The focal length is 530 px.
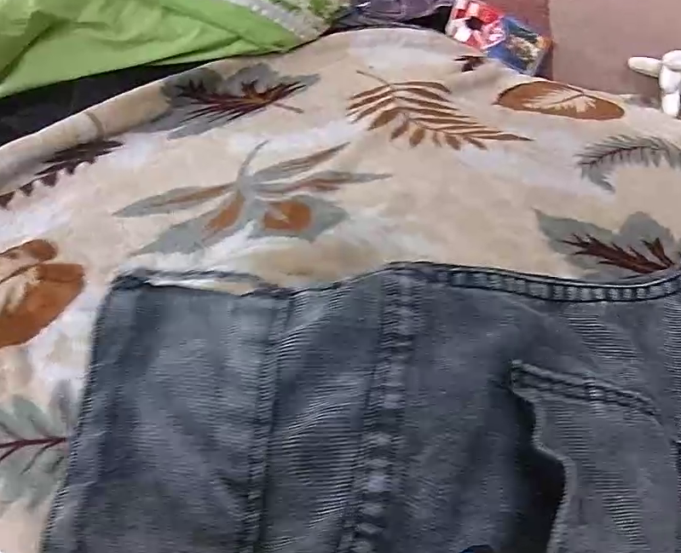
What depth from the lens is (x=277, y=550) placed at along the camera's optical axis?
127mm

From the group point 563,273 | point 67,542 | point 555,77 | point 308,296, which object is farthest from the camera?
point 555,77

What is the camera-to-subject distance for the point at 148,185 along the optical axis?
35.3 cm

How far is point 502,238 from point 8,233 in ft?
1.045

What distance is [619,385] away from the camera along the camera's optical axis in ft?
0.573

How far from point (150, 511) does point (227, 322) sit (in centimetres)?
6.7

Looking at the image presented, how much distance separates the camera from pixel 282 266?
24.2 cm

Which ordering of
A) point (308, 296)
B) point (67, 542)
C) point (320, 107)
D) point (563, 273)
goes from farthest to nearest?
1. point (320, 107)
2. point (563, 273)
3. point (308, 296)
4. point (67, 542)

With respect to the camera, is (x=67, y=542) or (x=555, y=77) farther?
(x=555, y=77)

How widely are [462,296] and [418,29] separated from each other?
0.494m

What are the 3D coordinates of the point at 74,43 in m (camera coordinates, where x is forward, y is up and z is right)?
(0.436, 0.246, -0.240)

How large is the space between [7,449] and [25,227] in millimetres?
193

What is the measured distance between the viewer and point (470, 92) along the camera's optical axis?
47.5cm

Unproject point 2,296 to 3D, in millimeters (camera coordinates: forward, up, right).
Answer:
(256, -4, -191)

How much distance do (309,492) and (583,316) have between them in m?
0.141

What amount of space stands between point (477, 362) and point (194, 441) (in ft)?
0.306

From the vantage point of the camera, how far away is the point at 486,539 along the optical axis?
12.8cm

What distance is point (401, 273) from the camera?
0.187 metres

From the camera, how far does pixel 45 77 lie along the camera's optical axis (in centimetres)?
43.4

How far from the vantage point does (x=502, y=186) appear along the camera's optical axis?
0.338 meters

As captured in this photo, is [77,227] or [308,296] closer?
[308,296]

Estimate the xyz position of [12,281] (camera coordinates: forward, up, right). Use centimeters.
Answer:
(26.6, 0.5, -19.0)

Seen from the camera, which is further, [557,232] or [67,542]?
[557,232]
